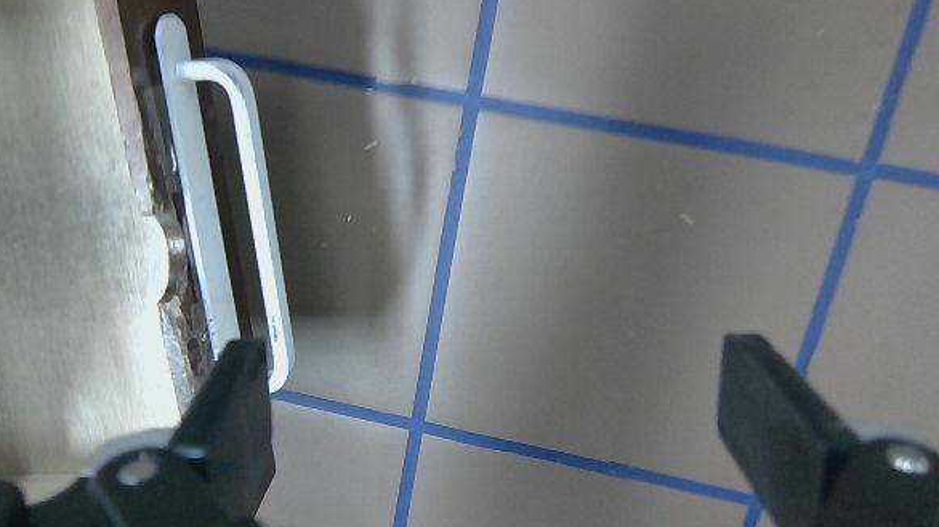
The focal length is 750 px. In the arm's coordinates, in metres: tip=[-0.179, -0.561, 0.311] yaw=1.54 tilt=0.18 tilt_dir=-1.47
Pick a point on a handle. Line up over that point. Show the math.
Handle: pixel (181, 69)
Spot straight below the gripper: (562, 117)
Error right in the picture ≈ -0.155 m
Error up in the picture ≈ 0.045 m
Picture right, in the arm's axes = (cos(yaw), sin(yaw)) = (cos(1.54), sin(1.54)) = (0.031, 1.000)
Picture up, in the arm's axes = (-sin(yaw), cos(yaw)) = (-1.000, 0.031)
Move = error right * picture right + error up * picture up = -0.155 * (0.031, 1.000) + 0.045 * (-1.000, 0.031) = (-0.050, -0.154) m
Target = tip + move = (-0.179, -0.561) + (-0.050, -0.154) = (-0.229, -0.715) m
Length of the move = sqrt((-0.050)^2 + (-0.154)^2) = 0.162 m
Lined up to begin with (within 0.02 m)? 0.162 >= 0.02, so no
